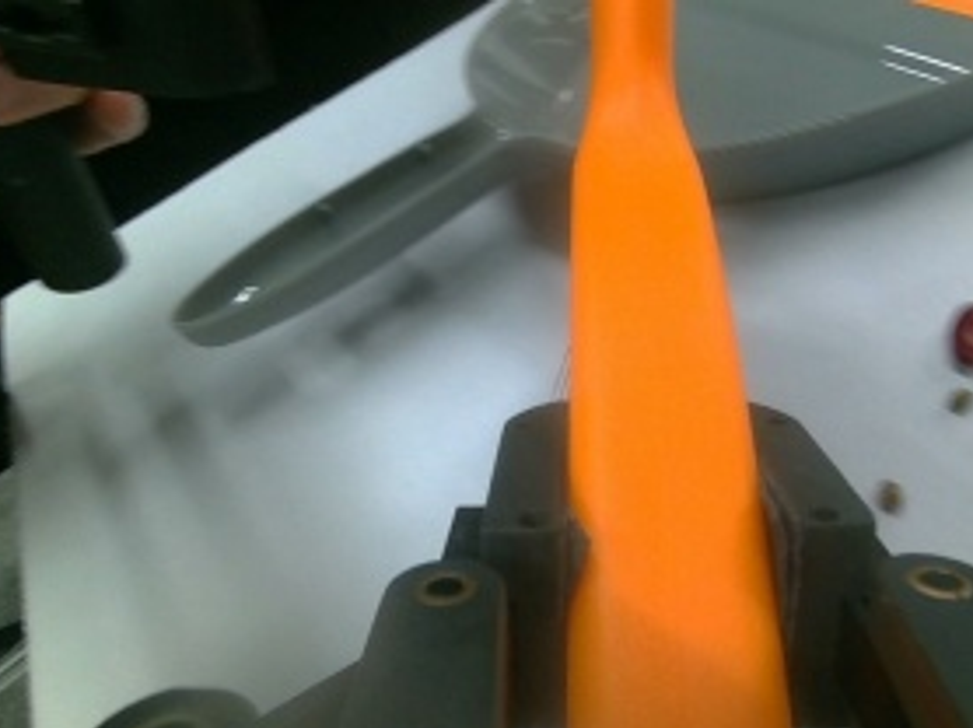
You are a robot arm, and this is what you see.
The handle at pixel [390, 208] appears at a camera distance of 20 centimeters.
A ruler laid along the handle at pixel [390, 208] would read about 10 centimeters.
